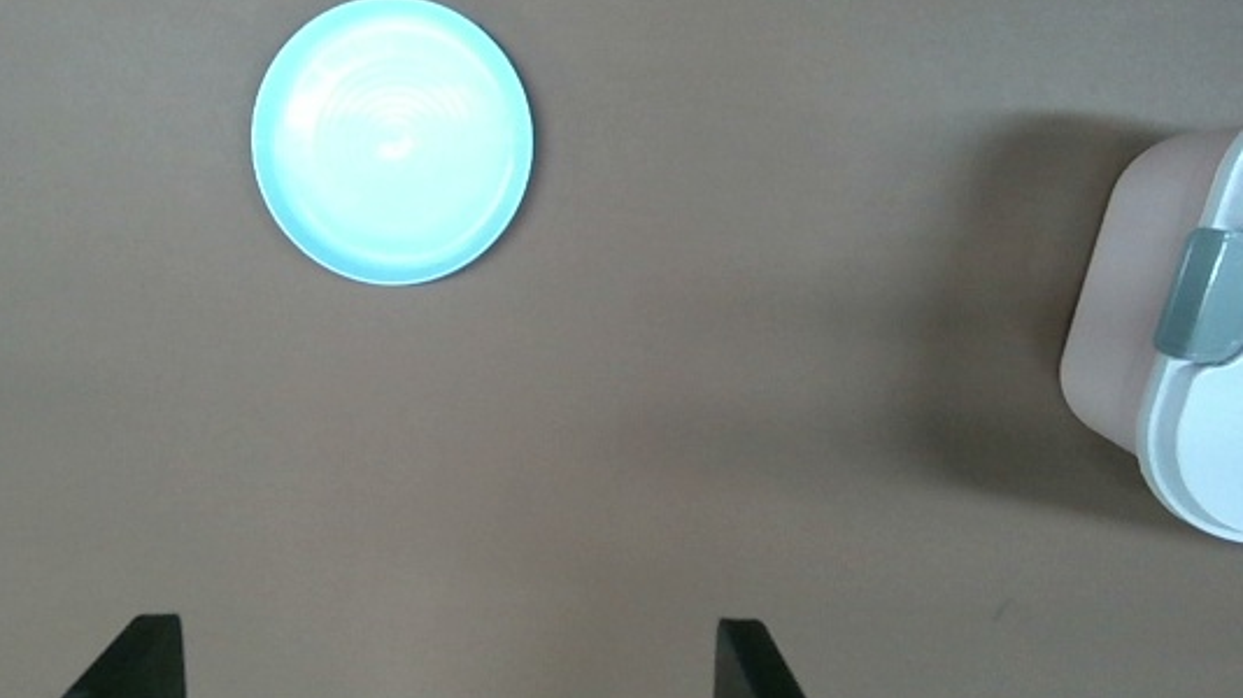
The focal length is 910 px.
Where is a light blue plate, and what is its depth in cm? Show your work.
Position in the image: (392, 126)
Edges: (291, 38), (493, 241)
Span in pixels = √((493 − 291)² + (241 − 38)²) = 286 px
Actual span ≈ 18.6 cm
Depth = focal length × actual span ÷ span in pixels = 910 × 18.6 ÷ 286 = 59.2 cm
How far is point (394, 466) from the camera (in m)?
0.64
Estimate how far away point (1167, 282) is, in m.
0.48
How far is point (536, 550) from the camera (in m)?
0.65
